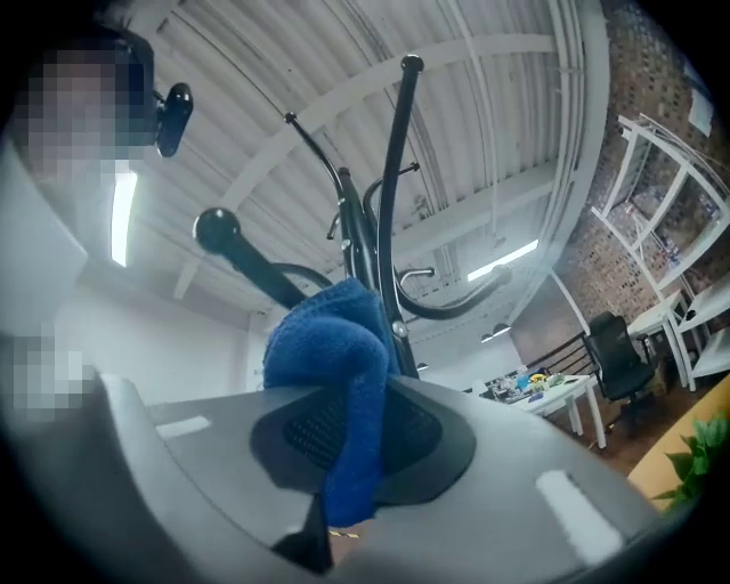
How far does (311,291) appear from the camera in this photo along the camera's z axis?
2594 mm

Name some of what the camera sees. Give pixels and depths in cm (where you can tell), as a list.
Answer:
- cloth [333,363]: 8.0 cm
- pole [390,216]

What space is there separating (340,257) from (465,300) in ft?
7.381

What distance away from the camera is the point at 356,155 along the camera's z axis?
1298 millimetres

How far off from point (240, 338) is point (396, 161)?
11.447 ft

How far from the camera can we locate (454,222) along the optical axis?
175.6 cm

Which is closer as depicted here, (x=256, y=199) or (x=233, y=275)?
(x=256, y=199)

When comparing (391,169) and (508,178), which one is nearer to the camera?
(391,169)

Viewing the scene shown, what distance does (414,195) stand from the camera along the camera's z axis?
5.639 feet

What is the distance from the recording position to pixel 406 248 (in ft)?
6.483

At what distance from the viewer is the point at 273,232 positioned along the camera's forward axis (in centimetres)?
176.7

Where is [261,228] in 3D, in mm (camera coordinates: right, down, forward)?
(-1179, -671, 1688)

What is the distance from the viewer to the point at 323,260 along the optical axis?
2.298 m

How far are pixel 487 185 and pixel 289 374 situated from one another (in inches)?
99.84

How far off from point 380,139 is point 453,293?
3056 mm

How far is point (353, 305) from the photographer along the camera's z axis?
9.8cm

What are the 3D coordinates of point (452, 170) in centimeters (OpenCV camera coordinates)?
(89.1, -125.0, 150.1)

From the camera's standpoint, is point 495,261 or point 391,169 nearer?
point 391,169
